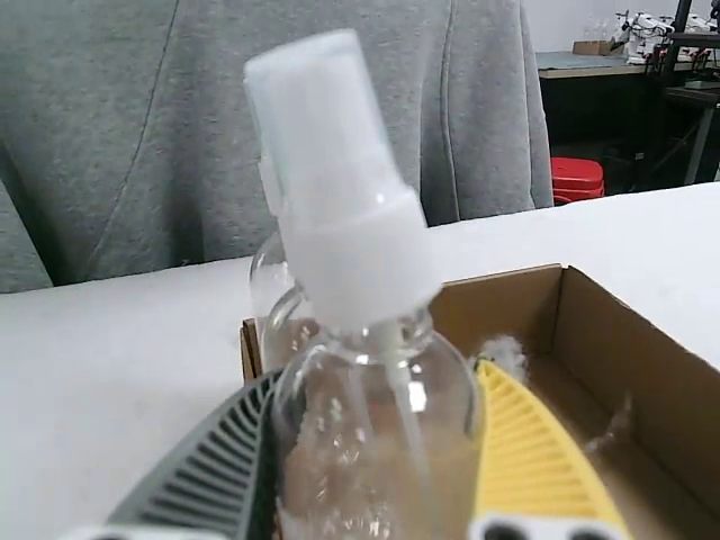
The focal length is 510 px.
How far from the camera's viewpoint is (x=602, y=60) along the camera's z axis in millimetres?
1514

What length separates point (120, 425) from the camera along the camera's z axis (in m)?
0.243

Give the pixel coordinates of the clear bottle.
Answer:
(371, 439)

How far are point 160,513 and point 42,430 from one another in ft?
0.692

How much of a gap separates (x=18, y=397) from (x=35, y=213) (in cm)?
16.8

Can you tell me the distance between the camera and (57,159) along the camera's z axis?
35.5 cm

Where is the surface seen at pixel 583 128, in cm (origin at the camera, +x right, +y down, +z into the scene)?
(69.7, -44.5, 160.7)

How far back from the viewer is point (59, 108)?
0.338 m

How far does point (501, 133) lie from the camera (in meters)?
0.420

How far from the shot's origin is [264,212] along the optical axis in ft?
1.276

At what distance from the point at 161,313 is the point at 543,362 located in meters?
0.237

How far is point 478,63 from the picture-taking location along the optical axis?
1.278 feet

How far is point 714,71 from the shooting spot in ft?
4.307

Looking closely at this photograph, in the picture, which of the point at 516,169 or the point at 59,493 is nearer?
the point at 59,493

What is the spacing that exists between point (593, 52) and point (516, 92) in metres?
1.482

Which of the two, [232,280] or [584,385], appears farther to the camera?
[232,280]

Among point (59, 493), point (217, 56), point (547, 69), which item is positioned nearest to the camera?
point (59, 493)

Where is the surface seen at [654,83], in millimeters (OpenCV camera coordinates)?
(833, -531, 1450)
